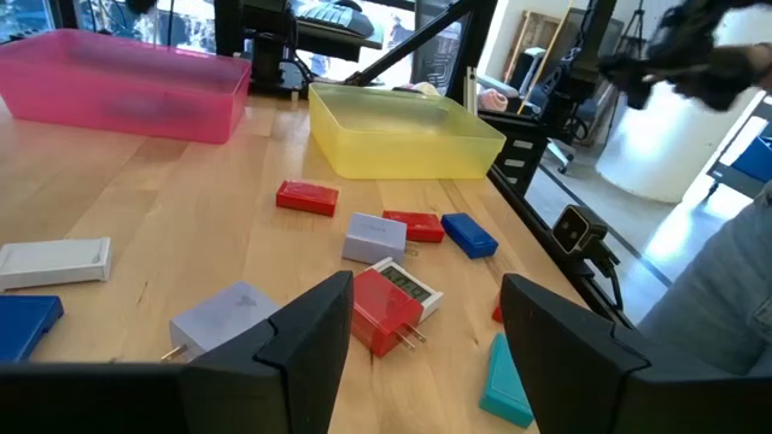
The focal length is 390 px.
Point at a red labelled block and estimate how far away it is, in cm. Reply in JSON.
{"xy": [387, 311], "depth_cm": 28.6}
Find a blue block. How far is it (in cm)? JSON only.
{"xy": [475, 241], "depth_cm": 41.3}
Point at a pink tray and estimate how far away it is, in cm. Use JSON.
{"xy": [85, 78], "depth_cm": 42.8}
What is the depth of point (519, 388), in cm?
26.6
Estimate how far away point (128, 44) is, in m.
0.574
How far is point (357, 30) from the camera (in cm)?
105.5
